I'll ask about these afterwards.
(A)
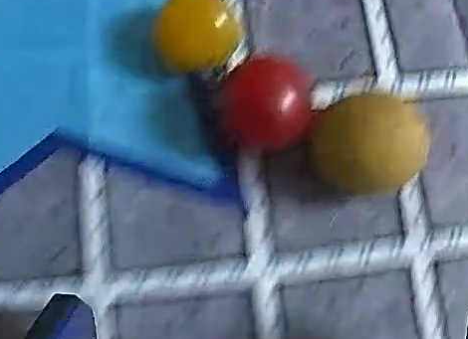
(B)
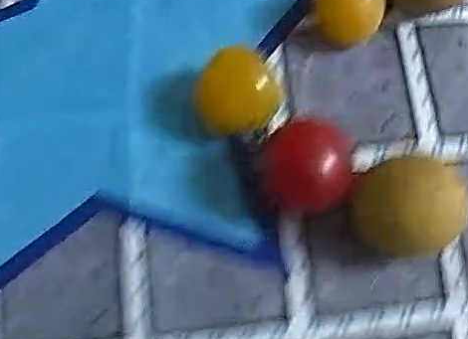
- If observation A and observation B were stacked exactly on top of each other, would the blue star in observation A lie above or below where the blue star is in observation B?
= above
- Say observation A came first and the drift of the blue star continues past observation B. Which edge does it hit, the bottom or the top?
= the bottom
